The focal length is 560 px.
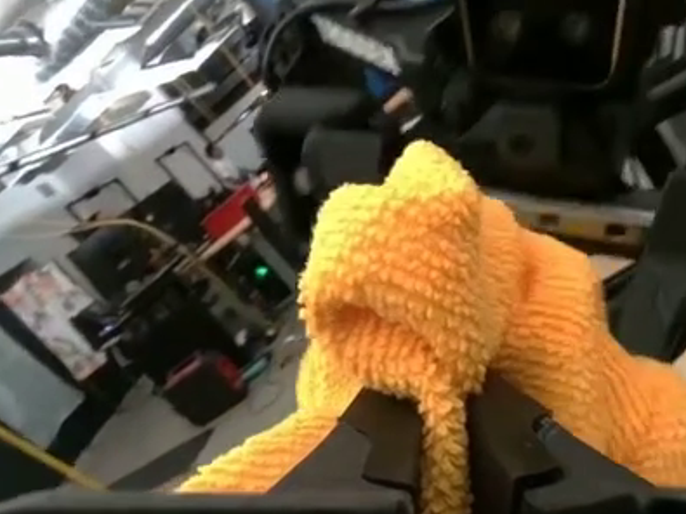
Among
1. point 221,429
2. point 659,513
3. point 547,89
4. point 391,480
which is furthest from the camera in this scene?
point 221,429

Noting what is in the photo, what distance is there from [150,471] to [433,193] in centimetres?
431.8

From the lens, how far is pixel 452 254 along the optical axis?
0.272 ft

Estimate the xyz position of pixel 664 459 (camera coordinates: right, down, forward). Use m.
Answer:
(0.056, 0.035, 0.092)

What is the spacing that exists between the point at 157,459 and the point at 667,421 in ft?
14.423

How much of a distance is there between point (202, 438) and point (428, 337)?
3.994 metres

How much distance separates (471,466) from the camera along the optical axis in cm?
7.8

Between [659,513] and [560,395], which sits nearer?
[659,513]

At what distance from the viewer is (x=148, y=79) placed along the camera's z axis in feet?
16.522

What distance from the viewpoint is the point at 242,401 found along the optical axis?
12.575 ft

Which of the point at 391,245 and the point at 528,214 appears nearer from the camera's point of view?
the point at 391,245

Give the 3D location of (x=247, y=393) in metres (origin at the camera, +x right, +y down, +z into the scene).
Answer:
(-0.650, 0.943, 3.900)

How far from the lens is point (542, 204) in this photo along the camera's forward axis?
0.185 m

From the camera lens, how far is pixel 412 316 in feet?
0.264

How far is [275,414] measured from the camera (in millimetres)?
3277

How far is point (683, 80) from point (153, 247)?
162.48 inches

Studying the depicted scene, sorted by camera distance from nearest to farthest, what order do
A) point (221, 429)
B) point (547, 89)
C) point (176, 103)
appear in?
point (547, 89), point (221, 429), point (176, 103)

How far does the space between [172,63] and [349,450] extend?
5.511 m

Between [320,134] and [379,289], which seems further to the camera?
[320,134]

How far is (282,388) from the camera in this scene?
11.607 ft

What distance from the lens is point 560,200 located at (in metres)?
0.185

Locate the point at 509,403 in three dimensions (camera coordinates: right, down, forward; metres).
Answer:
(0.023, 0.020, 0.076)
